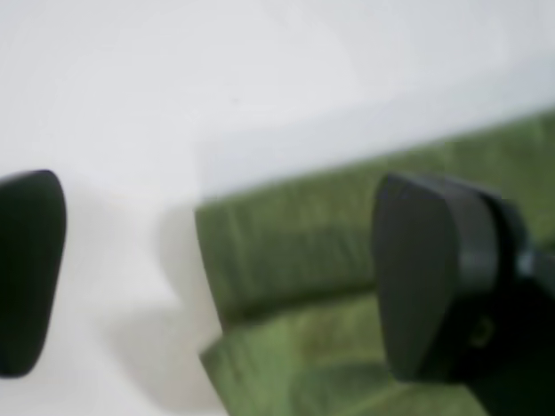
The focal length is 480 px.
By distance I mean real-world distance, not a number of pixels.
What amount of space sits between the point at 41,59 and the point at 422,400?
0.23 m

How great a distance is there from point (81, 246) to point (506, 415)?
0.20m

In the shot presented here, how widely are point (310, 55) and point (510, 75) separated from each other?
0.08m

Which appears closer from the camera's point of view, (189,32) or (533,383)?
(533,383)

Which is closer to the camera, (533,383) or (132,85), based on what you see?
(533,383)

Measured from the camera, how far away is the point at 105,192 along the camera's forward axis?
22.6 cm

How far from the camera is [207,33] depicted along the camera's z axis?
217 mm

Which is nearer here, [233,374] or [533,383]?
[533,383]

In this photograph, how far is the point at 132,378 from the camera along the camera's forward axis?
0.737ft

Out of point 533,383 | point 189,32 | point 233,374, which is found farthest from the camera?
point 189,32

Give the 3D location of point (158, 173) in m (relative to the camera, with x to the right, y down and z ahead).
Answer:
(-0.056, -0.016, 0.221)

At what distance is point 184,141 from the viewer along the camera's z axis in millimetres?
219

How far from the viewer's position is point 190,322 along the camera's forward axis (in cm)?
22.0

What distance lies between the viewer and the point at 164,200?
22.1 centimetres

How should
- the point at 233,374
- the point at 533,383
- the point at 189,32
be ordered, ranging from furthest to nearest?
the point at 189,32 > the point at 233,374 > the point at 533,383

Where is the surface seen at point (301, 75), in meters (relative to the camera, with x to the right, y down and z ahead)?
(0.009, -0.056, 0.211)

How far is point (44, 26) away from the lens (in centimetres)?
22.9

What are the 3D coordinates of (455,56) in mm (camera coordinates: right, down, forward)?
(68, -59, 201)

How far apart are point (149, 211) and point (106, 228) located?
2.4cm

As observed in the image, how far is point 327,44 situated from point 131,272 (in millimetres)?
134

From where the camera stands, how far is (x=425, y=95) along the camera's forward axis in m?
0.20

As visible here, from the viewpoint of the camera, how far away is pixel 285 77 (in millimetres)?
212

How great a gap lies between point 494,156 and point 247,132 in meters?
0.10
